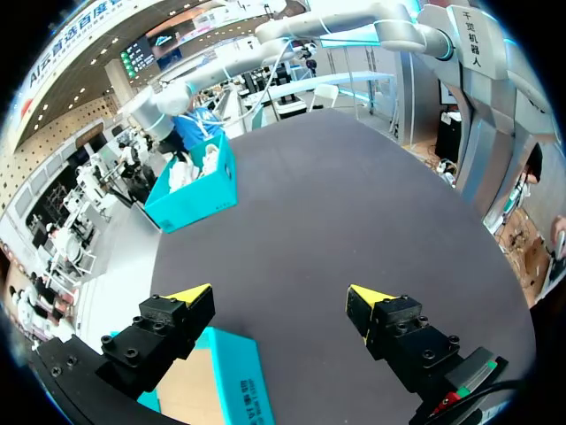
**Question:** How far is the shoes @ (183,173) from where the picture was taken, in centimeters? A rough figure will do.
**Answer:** approximately 63 cm

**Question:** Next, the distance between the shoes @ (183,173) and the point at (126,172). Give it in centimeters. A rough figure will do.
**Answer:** approximately 553 cm

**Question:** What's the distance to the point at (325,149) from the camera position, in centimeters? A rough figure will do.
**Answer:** approximately 67 cm

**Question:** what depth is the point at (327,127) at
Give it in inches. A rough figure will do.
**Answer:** approximately 32 in

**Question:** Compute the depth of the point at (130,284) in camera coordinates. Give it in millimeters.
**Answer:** approximately 756 mm

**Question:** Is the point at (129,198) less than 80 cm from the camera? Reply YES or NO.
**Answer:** NO

